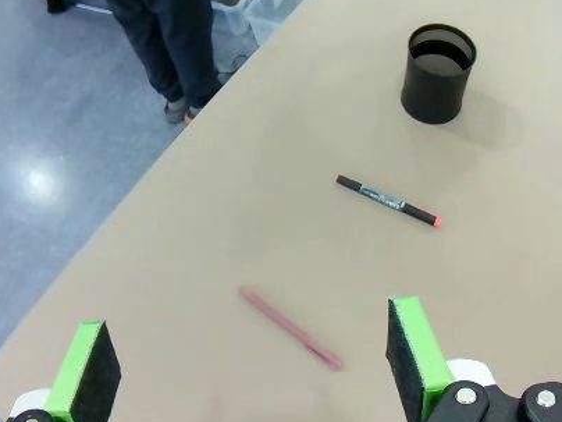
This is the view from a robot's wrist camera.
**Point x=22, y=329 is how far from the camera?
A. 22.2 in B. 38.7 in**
A

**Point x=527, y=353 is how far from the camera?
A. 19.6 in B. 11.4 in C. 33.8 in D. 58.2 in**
A

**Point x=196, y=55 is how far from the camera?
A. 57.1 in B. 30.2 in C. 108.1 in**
A

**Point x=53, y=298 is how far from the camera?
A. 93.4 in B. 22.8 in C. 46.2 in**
B

